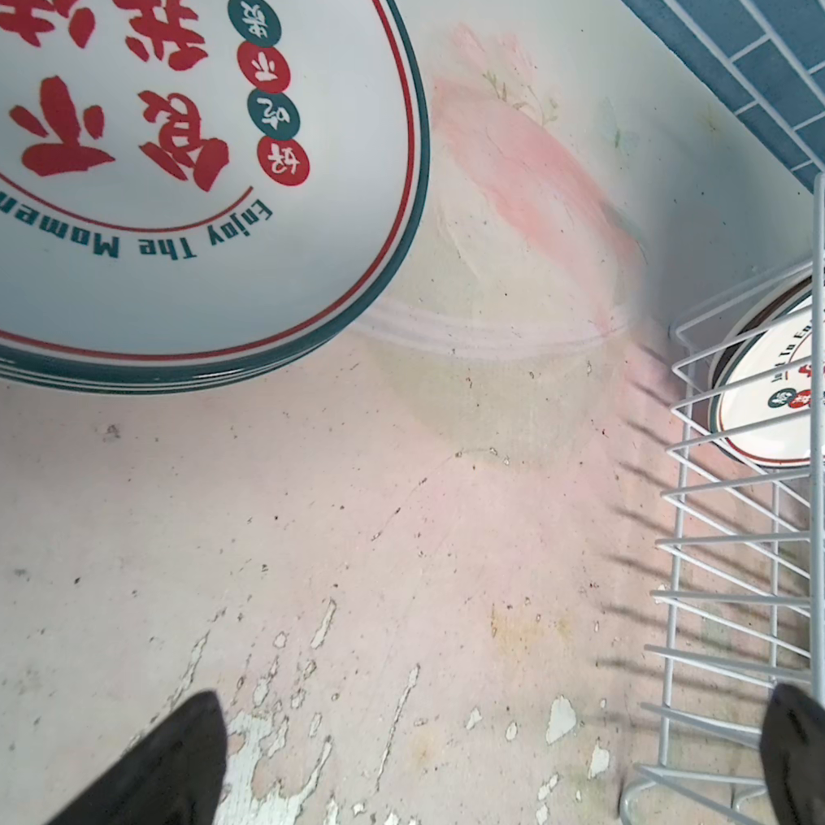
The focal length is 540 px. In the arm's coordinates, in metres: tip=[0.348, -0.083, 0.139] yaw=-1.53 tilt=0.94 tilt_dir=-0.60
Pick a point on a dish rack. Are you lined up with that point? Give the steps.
Dish rack: pixel (676, 775)
Spot straight below the gripper: (247, 625)
Gap right in the image: about 0.246 m
Gap up in the image: about -0.097 m
Image right, in the arm's axes = (cos(yaw), sin(yaw)) = (cos(-1.53), sin(-1.53)) = (0.041, -0.999)
Image up, in the arm's axes = (-sin(yaw), cos(yaw)) = (0.999, 0.041)
Move = gap right * image right + gap up * image up = 0.246 * (0.041, -0.999) + (-0.097) * (0.999, 0.041) = (-0.087, -0.250) m
New position = tip + move = (0.348, -0.083) + (-0.087, -0.250) = (0.261, -0.333) m
Distance to move = sqrt((-0.087)^2 + (-0.250)^2) = 0.265 m
Lined up (within 0.02 m)? 0.265 >= 0.02, so no
